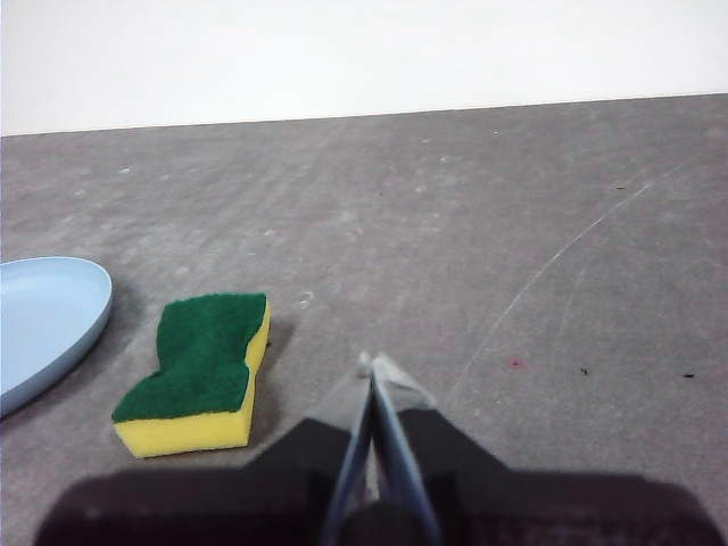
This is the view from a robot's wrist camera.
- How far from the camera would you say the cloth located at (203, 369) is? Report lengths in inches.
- 11.0in.
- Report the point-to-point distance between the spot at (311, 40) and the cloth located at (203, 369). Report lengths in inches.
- 24.2in.
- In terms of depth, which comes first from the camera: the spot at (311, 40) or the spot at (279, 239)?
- The spot at (279, 239).
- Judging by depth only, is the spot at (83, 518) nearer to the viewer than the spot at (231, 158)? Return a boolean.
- True
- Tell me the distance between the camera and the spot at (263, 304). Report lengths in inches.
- 13.0in.
